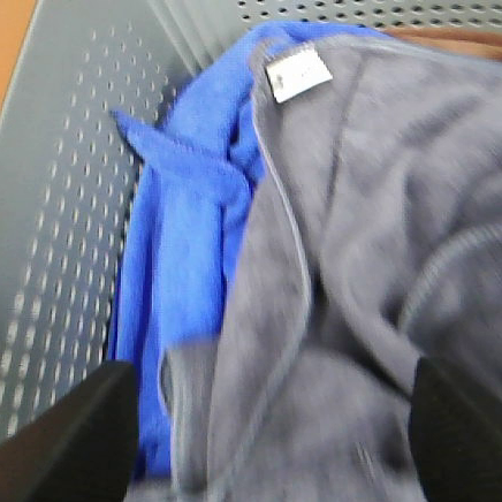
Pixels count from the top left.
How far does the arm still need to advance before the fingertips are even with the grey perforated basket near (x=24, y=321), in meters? About 0.08 m, forward only.
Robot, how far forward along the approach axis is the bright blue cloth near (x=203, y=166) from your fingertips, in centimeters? The bright blue cloth near (x=203, y=166) is 15 cm ahead.
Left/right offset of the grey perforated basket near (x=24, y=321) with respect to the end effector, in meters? About 0.09 m to the left, I think.
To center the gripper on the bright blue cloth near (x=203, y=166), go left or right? The bright blue cloth near (x=203, y=166)? left.
